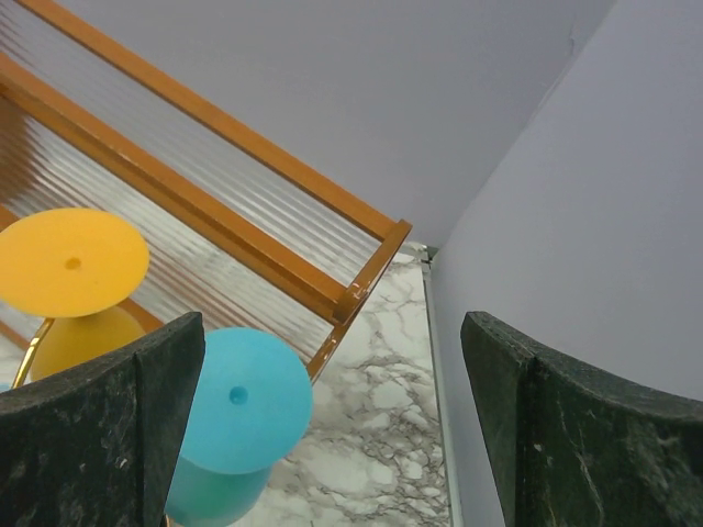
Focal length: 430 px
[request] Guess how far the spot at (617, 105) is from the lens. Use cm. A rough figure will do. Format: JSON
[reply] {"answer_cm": 47}
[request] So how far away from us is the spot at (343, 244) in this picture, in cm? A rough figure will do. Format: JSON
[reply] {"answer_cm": 33}
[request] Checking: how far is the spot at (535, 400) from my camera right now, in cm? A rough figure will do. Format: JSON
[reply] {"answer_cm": 9}
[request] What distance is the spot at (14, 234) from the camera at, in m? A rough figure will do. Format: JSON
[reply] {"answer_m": 0.23}
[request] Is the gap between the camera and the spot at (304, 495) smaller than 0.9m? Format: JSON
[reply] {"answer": true}
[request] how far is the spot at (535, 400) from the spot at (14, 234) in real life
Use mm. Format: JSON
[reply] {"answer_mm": 262}
